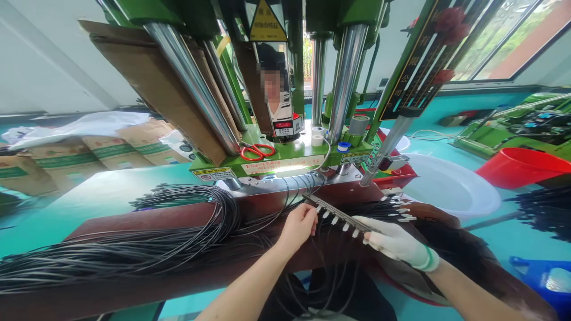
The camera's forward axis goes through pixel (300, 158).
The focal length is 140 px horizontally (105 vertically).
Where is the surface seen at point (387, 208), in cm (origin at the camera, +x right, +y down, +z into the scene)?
(22.3, 17.0, 36.0)

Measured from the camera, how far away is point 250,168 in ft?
1.102

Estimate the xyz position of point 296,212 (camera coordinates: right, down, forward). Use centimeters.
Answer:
(-0.9, 14.3, 27.7)

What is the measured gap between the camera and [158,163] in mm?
1442

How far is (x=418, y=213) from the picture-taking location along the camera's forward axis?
59.2cm

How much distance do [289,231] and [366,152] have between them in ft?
0.985

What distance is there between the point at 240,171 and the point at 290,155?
0.172m

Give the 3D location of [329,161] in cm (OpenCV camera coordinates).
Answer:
(7.5, 1.1, 36.8)

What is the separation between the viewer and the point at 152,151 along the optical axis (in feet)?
4.532

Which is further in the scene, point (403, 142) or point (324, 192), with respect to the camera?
point (403, 142)

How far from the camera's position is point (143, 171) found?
59.5 centimetres

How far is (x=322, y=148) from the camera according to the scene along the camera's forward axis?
379 millimetres

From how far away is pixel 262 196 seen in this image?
0.420 meters

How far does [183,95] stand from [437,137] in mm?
2930

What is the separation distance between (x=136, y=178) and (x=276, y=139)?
26.21 inches

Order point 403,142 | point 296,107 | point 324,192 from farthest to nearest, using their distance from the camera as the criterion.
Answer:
point 403,142
point 324,192
point 296,107

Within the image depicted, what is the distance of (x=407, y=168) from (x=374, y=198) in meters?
0.282

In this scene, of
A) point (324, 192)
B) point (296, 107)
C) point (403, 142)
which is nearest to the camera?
point (296, 107)

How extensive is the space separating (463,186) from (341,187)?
3.322ft

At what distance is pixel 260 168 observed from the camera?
1.124 ft

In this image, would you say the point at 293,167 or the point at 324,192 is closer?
the point at 293,167

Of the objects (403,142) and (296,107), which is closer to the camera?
(296,107)

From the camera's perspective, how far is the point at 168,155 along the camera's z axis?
1387 mm
